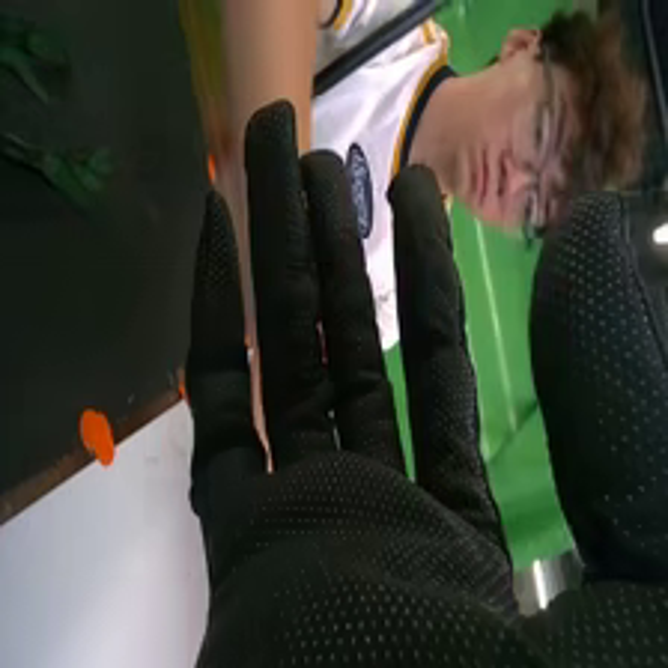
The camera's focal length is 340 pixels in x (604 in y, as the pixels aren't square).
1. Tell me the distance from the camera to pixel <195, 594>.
241 mm
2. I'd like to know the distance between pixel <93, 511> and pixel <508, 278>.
1383 mm
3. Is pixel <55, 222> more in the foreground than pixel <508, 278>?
yes
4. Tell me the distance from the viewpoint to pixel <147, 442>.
222 mm
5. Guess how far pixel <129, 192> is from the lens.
249 mm
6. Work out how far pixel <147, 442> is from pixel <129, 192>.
107 mm
